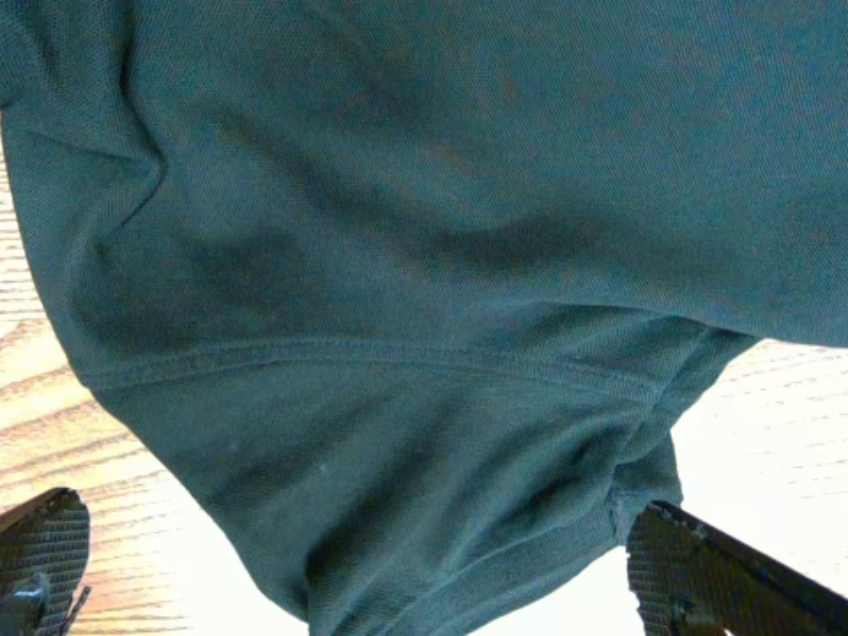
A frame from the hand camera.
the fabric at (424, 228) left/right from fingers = Right 1.9 cm
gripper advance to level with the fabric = 9.6 cm
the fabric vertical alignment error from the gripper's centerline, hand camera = Up 2.1 cm
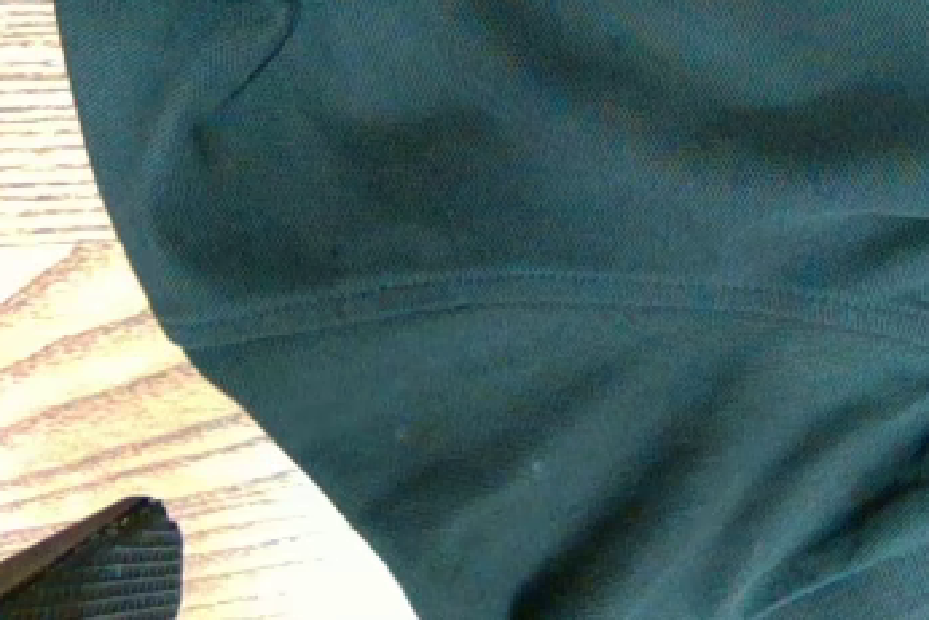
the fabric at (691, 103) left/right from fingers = Right 1.9 cm
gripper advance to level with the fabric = 9.7 cm
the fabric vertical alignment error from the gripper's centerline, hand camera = Up 2.1 cm
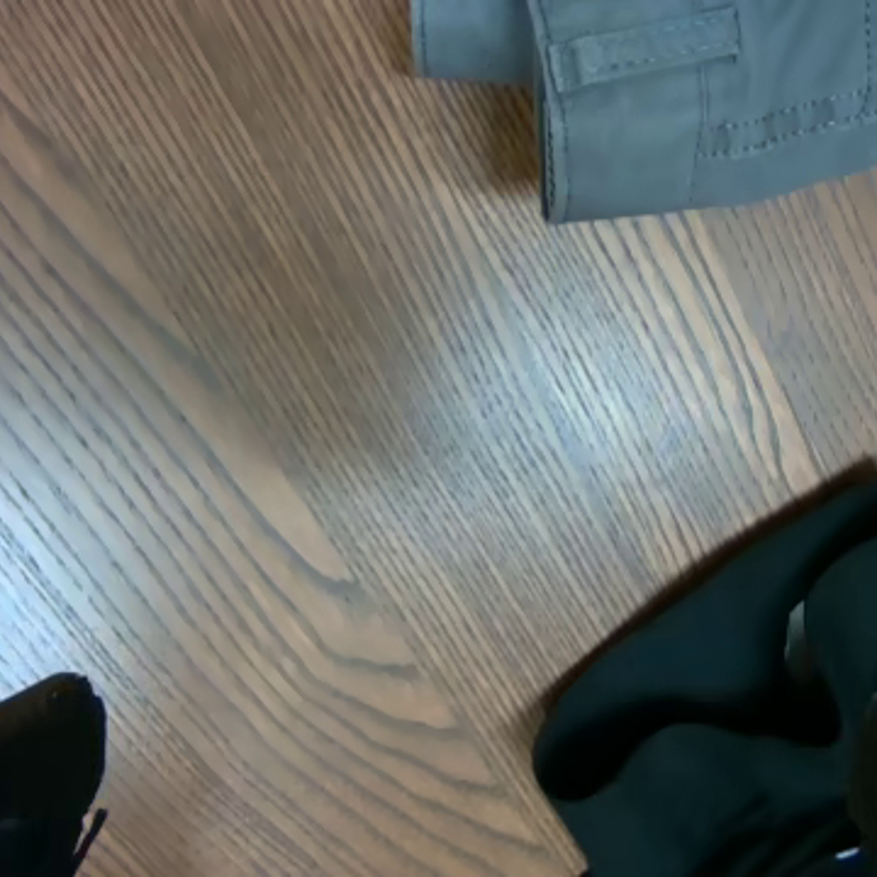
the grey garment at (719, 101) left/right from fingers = Right 5.7 cm
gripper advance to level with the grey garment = 13.6 cm
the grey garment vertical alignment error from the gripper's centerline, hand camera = Up 6.2 cm
